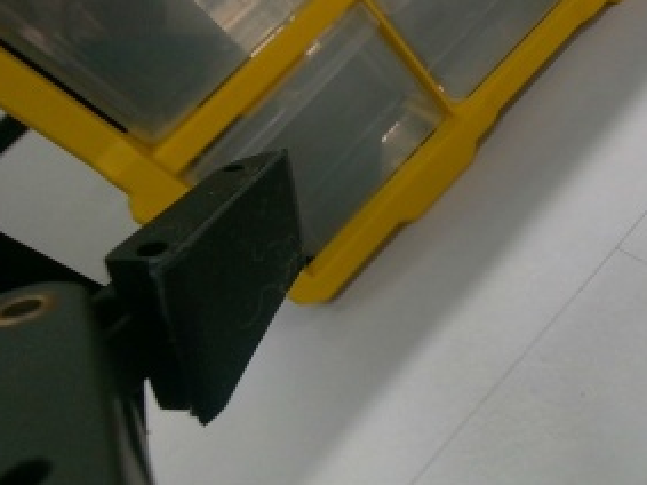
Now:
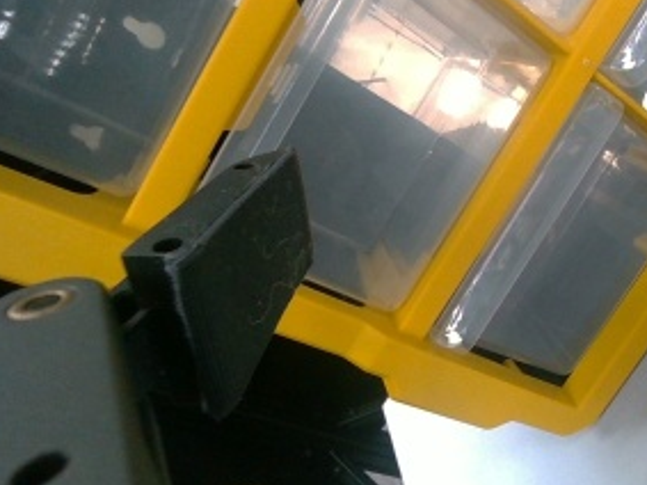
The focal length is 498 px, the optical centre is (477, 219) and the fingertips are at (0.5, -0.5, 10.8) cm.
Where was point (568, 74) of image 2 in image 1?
out of view
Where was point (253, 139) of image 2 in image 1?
out of view
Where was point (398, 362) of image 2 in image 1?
[146, 182]
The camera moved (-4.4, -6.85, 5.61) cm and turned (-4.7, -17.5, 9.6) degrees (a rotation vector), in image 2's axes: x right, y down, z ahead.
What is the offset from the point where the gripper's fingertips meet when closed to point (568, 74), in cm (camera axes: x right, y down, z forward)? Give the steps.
In image 1: out of view, so can't triangulate
Estimated depth ≈ 17.4 cm
Right of the camera = (x − centre x) × depth ÷ focal length = (568 − 477) × 17.4 ÷ 498 = 3.2 cm
Down from the camera = (y − centre y) × depth ÷ focal length = (74 − 219) × 17.4 ÷ 498 = -5.1 cm
From the fingertips = (right, down, depth) − fingertips = (3.2, -5.1, 17.4) − (0.5, -0.5, 10.8) = (2.7, -4.6, 6.6) cm
If I closed now, would that point be between the fingertips? no
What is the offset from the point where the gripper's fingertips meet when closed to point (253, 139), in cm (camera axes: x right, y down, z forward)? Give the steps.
In image 1: out of view, so can't triangulate
Estimated depth ≈ 14.4 cm
Right of the camera = (x − centre x) × depth ÷ focal length = (253 − 477) × 14.4 ÷ 498 = -6.5 cm
Down from the camera = (y − centre y) × depth ÷ focal length = (139 − 219) × 14.4 ÷ 498 = -2.3 cm
From the fingertips = (right, down, depth) − fingertips = (-6.5, -2.3, 14.4) − (0.5, -0.5, 10.8) = (-7.0, -1.8, 3.6) cm
If I closed now, would that point be between the fingertips? no
